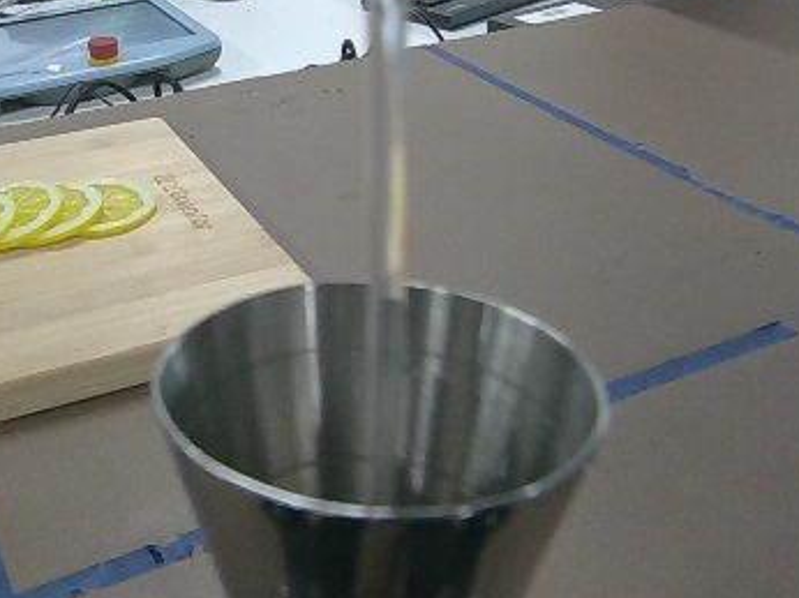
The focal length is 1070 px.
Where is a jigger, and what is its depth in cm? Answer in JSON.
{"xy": [386, 550], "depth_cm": 10.2}
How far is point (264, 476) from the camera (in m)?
0.14
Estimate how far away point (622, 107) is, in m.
0.67
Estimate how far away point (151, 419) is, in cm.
40.4
